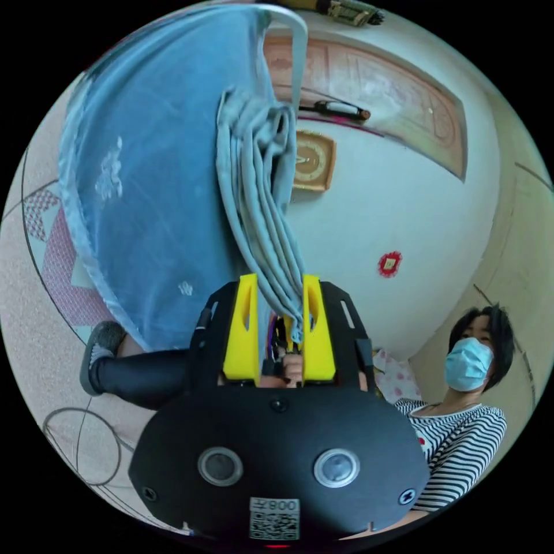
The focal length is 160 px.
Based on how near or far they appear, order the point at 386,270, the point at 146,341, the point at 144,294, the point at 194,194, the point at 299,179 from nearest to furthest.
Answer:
1. the point at 194,194
2. the point at 144,294
3. the point at 146,341
4. the point at 299,179
5. the point at 386,270

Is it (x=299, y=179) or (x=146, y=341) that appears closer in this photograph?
(x=146, y=341)

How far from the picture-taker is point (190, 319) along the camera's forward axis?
34.4 centimetres

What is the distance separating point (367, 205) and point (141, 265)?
1851mm

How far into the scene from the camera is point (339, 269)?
74.23 inches

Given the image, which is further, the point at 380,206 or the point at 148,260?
the point at 380,206

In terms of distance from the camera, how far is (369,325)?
2469 mm

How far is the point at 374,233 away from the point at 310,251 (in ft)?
2.540

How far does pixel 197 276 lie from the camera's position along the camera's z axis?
0.915ft

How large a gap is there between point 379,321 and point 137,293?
118.63 inches

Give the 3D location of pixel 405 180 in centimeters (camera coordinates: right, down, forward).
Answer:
(137.0, -110.0, 123.5)

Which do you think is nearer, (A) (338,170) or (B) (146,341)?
(B) (146,341)

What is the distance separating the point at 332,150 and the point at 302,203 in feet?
1.930

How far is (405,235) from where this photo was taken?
5.195 feet

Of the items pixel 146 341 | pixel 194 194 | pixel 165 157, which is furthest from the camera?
pixel 146 341

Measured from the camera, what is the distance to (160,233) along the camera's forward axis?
0.217 m

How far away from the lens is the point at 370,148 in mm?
1107

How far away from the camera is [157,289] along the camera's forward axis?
290mm

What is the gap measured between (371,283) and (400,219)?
2.967 ft

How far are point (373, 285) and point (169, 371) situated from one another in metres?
2.301

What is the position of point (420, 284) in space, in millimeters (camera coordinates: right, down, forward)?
(2206, 29, 1971)

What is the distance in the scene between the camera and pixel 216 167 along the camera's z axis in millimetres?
189

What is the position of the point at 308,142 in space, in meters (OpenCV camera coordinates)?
(0.245, -1.195, 1.072)
